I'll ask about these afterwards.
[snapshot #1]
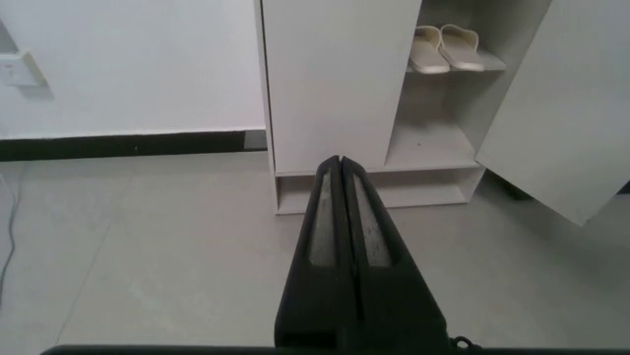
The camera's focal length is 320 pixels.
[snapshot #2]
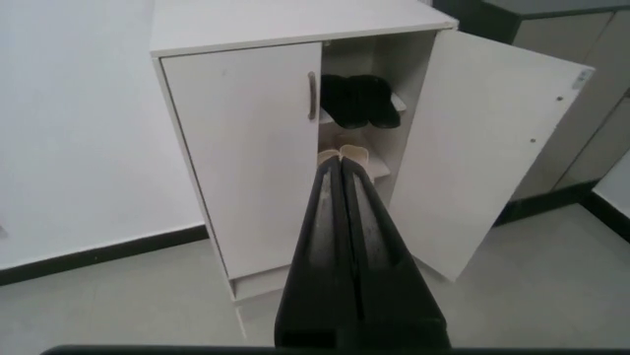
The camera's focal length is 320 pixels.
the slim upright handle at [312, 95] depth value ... 51.7 centimeters
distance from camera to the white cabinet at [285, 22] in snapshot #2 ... 47.7 centimeters
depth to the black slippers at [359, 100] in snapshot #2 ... 67.5 centimeters
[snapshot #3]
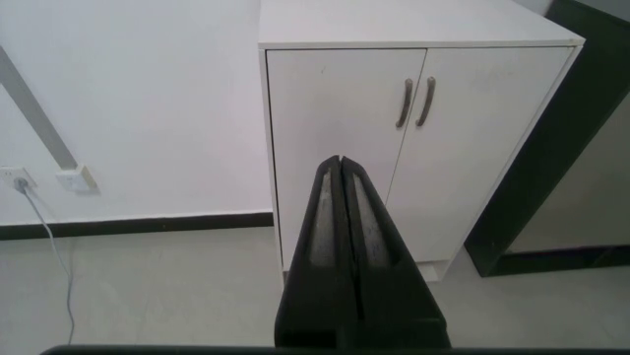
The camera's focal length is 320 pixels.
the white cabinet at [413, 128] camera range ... 54.7 centimeters
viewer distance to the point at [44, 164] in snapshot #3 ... 84.2 centimeters
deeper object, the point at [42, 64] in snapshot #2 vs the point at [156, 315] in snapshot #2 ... the point at [156, 315] in snapshot #2
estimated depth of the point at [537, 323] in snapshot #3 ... 91.2 centimeters
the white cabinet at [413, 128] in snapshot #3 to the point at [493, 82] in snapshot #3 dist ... 13.7 centimeters
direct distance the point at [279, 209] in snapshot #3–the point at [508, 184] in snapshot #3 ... 60.8 centimeters
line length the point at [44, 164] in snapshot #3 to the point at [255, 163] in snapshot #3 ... 54.6 centimeters
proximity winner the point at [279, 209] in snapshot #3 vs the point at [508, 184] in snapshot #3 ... the point at [279, 209] in snapshot #3
